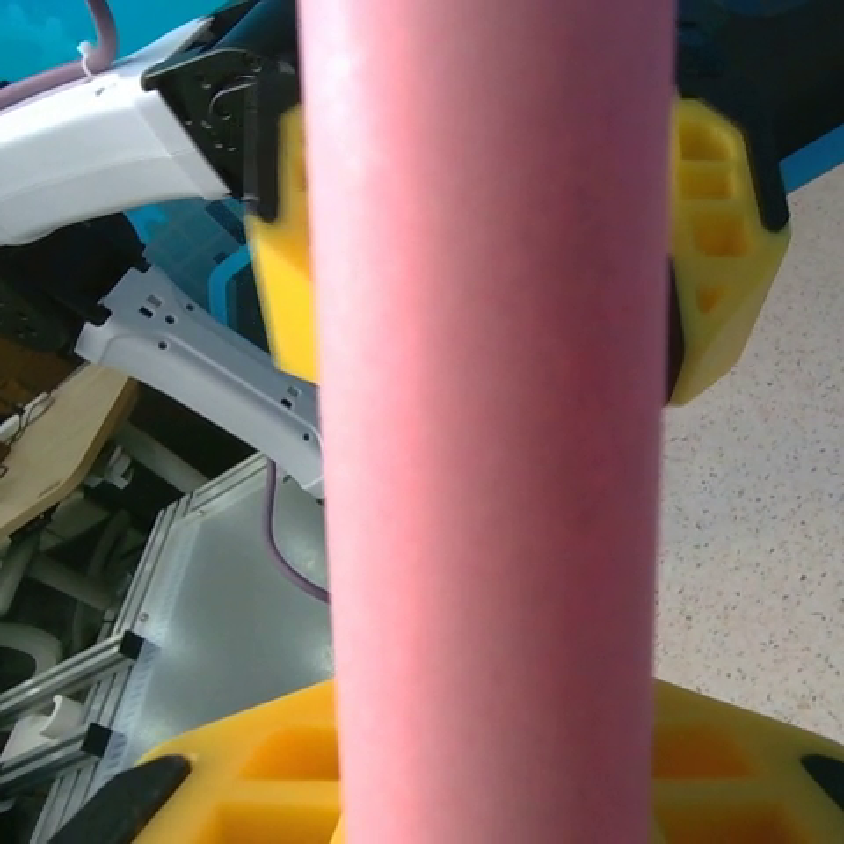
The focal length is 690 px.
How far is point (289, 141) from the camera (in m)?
0.132
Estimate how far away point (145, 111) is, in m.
0.267
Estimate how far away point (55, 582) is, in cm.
190.1
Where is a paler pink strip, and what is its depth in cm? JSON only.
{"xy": [487, 132], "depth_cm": 4.3}
